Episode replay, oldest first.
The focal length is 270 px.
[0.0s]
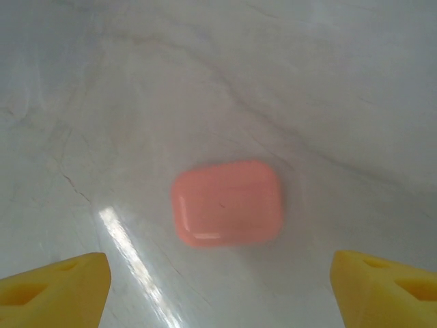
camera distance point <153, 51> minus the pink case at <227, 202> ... 3.7 centimetres.
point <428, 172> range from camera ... 14.0 centimetres.
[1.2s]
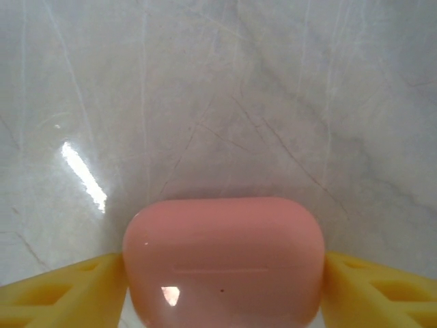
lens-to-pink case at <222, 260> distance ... 7.2 centimetres.
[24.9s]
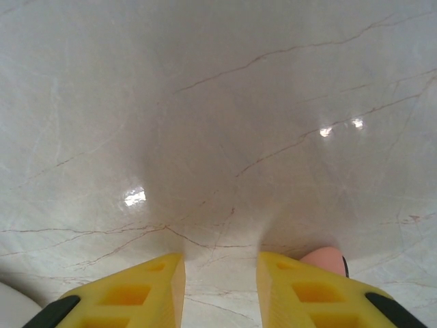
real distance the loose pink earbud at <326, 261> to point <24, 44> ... 10.4 centimetres.
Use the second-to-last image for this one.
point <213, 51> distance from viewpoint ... 8.0 centimetres.
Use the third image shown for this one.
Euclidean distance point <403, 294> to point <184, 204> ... 8.8 centimetres.
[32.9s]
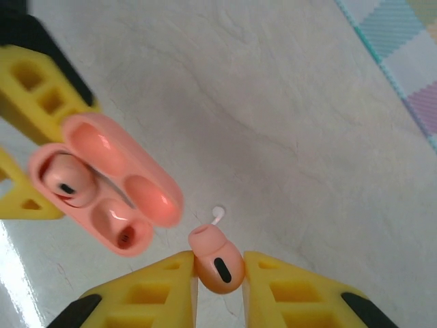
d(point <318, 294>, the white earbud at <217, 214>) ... 29.3 centimetres.
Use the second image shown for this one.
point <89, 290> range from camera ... 6.9 centimetres.
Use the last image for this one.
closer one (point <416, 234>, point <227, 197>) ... Point <227, 197>.
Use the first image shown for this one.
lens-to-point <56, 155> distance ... 18.4 centimetres.
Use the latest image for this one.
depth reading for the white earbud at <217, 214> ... 35.4 centimetres.
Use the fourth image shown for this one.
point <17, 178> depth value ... 9.9 centimetres.
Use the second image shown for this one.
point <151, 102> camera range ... 8.5 centimetres.
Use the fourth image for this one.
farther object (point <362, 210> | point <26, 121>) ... Point <362, 210>.
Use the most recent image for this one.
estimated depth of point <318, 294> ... 6.3 centimetres.
